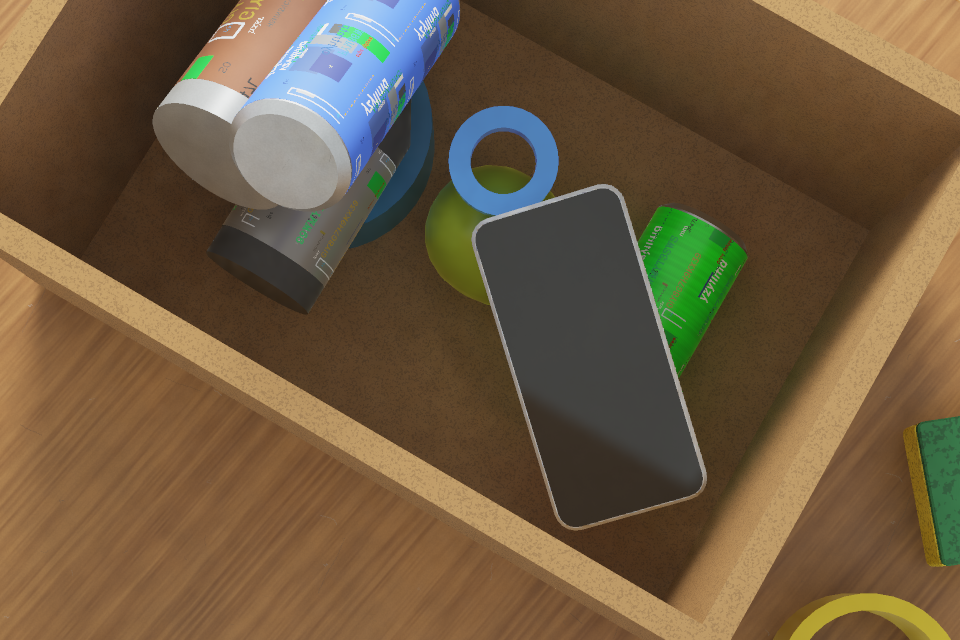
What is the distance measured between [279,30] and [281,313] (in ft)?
0.651

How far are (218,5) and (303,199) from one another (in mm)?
261

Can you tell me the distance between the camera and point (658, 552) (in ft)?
3.066

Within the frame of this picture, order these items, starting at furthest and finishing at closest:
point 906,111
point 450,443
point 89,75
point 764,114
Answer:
point 450,443
point 764,114
point 89,75
point 906,111

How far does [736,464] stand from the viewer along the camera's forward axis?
3.088 ft

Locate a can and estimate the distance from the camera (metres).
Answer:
(337,97), 0.708 metres

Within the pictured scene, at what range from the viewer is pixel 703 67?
0.864 metres

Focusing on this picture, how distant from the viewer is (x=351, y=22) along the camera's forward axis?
29.19 inches

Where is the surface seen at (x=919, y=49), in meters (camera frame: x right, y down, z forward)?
(0.238, -0.146, 0.977)

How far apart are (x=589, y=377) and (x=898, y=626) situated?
0.219 meters

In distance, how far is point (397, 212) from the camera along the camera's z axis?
936 millimetres

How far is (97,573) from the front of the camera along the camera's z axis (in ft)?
3.074

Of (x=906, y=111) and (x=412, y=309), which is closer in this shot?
(x=906, y=111)

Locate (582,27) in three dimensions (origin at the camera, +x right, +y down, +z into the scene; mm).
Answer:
(52, -147, 908)

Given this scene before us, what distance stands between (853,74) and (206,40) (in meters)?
0.362

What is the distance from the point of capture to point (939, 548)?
90.4cm

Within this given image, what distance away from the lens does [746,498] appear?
2.669 feet

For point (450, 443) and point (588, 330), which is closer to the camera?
point (588, 330)
